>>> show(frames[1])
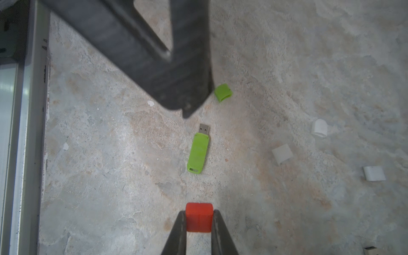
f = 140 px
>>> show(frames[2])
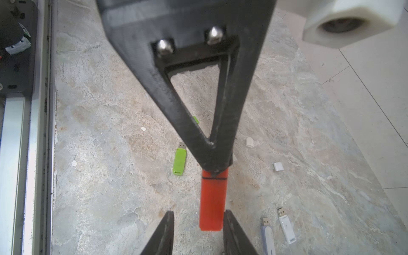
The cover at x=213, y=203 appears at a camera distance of 9.6 cm.
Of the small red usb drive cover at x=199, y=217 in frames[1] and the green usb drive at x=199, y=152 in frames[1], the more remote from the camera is the green usb drive.
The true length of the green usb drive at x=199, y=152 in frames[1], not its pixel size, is 5.8 cm.
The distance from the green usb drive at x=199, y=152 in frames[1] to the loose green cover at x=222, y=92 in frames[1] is 8.0 cm.
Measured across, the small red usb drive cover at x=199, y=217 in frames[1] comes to 1.5 cm.
